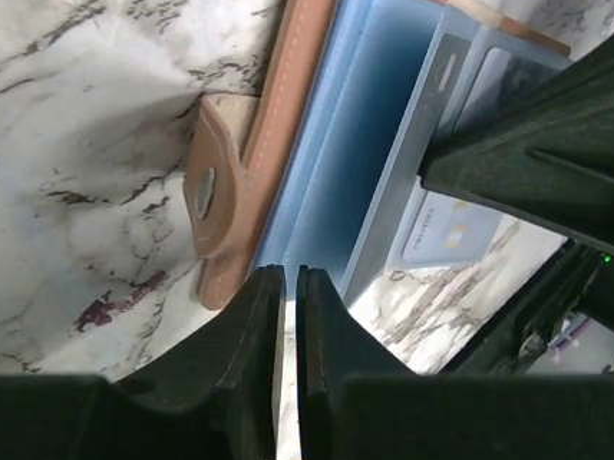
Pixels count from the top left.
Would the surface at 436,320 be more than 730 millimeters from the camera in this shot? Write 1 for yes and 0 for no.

0

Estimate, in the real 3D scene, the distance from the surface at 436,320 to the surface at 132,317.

191 millimeters

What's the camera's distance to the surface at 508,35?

190 millimeters

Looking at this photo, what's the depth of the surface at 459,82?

182 millimeters

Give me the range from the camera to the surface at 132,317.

150 millimeters

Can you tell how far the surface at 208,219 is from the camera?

122 millimeters

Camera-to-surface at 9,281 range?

121 millimeters

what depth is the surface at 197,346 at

91 millimeters

